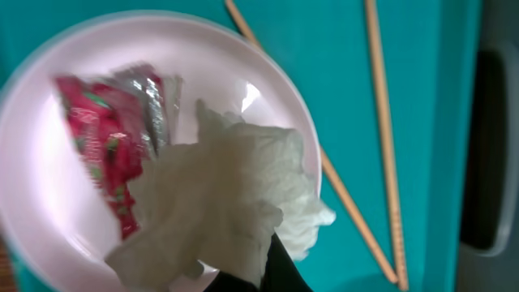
how far is the hand from the chopstick at (x=337, y=185) at the finger tips
I need it in cm. Tell me briefly. Answer: roughly 11.0 cm
Is 11 cm more than the distance from the fingertips to the plate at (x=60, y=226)? Yes or no? Answer: No
